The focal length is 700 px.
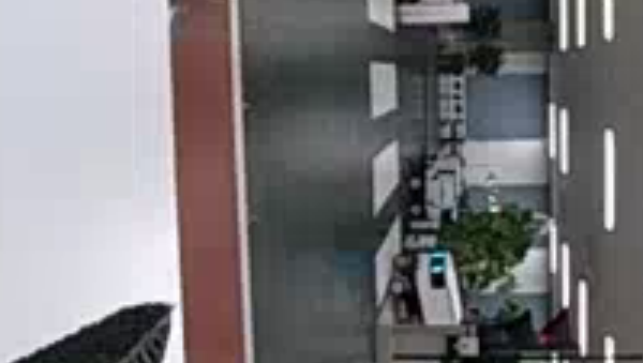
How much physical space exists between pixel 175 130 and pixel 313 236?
2007 millimetres

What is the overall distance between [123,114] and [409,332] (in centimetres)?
656.2

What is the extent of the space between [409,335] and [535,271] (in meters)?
2.844

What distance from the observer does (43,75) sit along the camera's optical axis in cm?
42.1

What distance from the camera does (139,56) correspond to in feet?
1.729

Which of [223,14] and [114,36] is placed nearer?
[114,36]

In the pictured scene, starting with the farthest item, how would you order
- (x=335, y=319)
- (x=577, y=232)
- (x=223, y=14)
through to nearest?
(x=577, y=232)
(x=335, y=319)
(x=223, y=14)

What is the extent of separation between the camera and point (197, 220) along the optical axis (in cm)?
281.3

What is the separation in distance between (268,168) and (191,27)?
1.086 meters

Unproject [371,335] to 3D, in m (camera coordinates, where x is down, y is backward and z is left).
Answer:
(1.405, -6.540, -0.481)

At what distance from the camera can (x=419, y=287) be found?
7418mm

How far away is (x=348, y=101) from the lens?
5.604 metres

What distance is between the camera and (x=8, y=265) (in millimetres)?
399

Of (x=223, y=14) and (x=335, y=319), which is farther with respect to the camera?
(x=335, y=319)

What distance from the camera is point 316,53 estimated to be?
15.047 ft

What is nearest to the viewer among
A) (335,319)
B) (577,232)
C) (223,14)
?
(223,14)

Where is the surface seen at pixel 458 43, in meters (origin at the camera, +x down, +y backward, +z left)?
(-1.774, -8.716, -1.752)

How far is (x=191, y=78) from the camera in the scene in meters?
2.702

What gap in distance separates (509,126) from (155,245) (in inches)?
363.14

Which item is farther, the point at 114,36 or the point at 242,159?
the point at 242,159

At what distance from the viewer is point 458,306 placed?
23.279ft

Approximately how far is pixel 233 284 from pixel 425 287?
4.533m

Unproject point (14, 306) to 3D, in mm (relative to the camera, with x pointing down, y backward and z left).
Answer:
(64, -406, 157)
